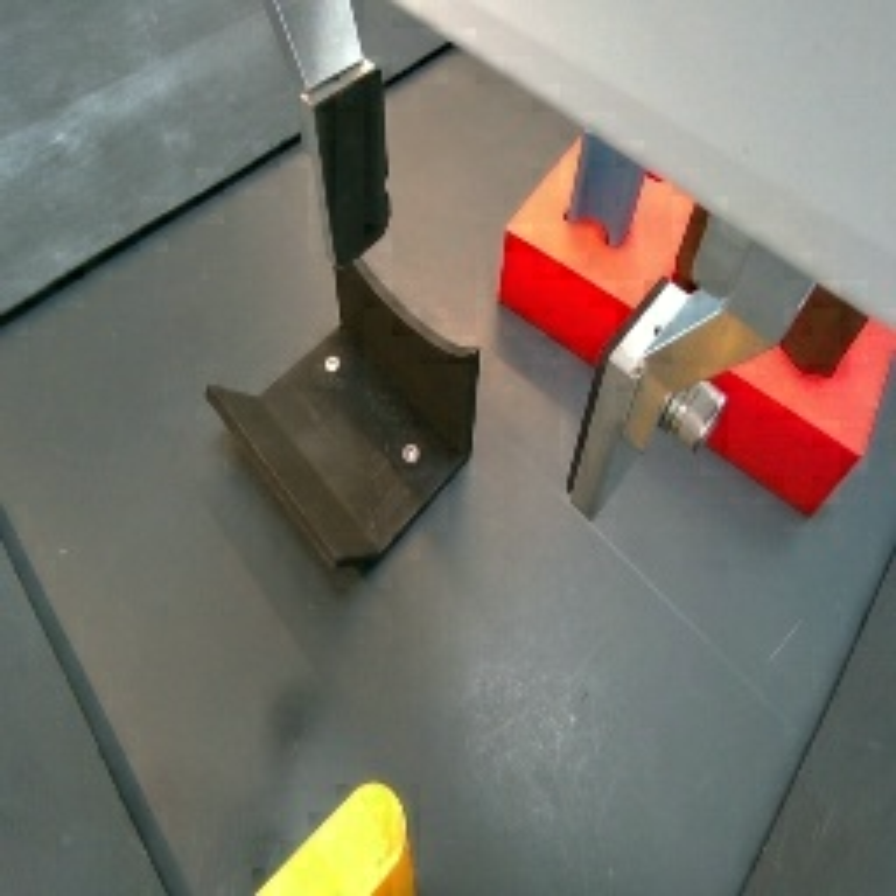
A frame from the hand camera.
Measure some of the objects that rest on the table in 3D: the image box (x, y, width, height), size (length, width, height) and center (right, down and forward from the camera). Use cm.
black metal bracket: [206, 262, 274, 305]; [11.7, 10.5, 6.2]; [-6.3, -1.6, 32.0] cm

